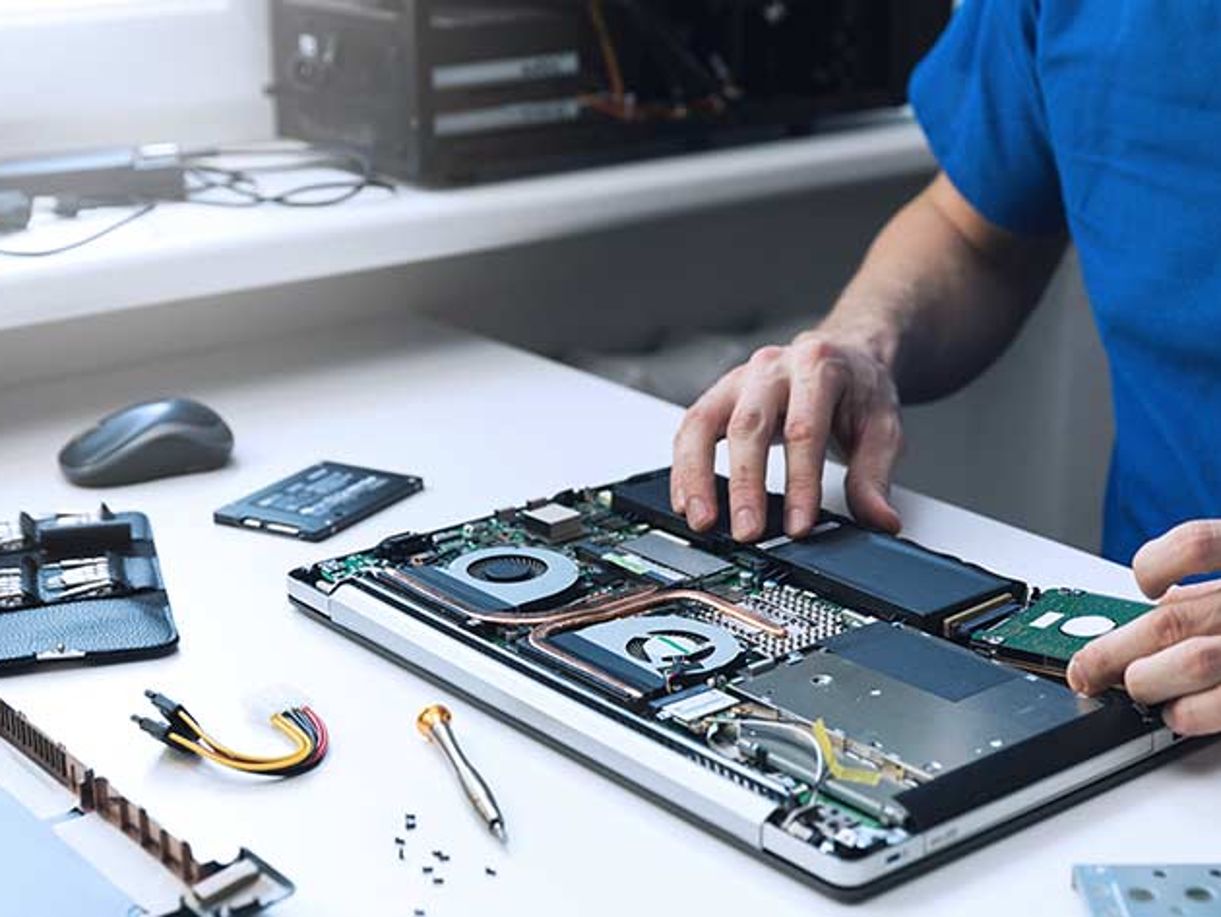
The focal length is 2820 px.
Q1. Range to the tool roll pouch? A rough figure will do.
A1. 5 ft

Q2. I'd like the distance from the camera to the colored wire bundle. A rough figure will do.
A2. 4 ft

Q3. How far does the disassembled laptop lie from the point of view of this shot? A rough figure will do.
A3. 4 ft

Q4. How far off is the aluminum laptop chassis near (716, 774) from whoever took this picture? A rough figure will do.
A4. 4 ft

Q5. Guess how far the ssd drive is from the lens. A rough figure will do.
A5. 5 ft

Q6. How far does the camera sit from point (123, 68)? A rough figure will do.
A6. 7 ft

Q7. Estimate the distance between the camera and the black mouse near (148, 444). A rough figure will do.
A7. 5 ft

